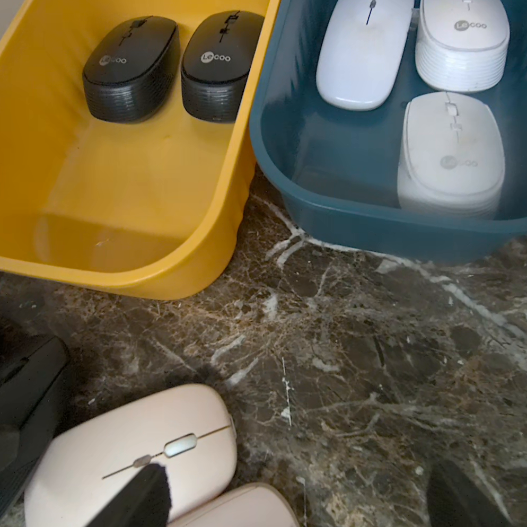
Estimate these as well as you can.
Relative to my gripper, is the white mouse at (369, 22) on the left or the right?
right
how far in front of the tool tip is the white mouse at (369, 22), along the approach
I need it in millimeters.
233 mm
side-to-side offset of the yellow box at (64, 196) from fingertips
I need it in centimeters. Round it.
17 cm left
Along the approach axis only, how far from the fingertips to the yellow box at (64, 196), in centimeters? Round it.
19 cm
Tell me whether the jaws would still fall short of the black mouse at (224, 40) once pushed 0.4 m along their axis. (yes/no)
no
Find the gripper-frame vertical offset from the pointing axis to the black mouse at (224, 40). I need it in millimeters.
115 mm up
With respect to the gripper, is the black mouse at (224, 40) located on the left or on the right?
left
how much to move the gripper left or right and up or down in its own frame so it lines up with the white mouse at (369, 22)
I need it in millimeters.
47 mm right / 125 mm up
